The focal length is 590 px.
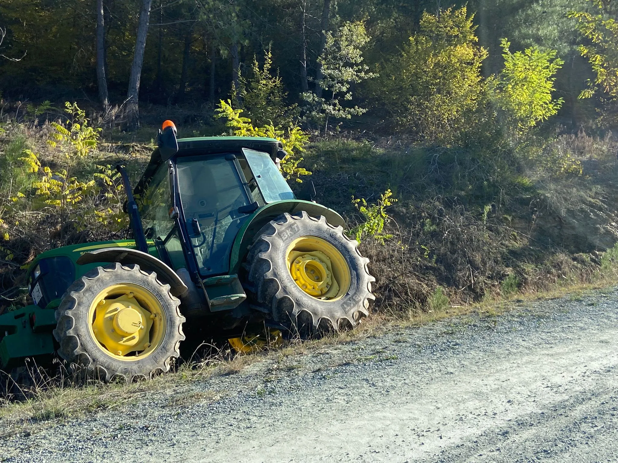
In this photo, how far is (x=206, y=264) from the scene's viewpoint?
6.10 meters

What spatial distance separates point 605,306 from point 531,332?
1.79m

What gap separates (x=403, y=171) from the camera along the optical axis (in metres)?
12.1

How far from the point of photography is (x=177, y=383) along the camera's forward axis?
4961 millimetres

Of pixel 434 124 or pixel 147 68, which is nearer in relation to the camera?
pixel 434 124

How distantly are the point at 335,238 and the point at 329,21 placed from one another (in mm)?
15574

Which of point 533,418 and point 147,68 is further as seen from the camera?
point 147,68

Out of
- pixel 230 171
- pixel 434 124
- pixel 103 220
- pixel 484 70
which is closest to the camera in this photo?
pixel 230 171

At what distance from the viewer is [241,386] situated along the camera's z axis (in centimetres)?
475

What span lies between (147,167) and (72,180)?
2.84 meters

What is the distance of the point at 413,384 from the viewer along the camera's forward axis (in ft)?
15.0

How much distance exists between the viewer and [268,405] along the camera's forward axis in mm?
4277

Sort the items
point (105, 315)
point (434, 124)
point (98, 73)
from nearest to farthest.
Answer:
point (105, 315)
point (434, 124)
point (98, 73)

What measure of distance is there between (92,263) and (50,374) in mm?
1129

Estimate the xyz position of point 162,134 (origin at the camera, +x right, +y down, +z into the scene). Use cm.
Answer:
(-144, -96, 586)

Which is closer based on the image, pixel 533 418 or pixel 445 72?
pixel 533 418

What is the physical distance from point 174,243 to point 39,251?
3543 millimetres

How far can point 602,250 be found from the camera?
36.5 feet

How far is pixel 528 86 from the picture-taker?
44.4 ft

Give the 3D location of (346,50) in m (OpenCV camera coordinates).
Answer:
(1.06, -5.09, 16.69)

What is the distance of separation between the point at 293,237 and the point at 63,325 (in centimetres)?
243

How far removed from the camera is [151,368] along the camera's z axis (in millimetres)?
5133

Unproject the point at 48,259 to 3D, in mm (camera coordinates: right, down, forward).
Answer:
(-2714, 287, 6188)
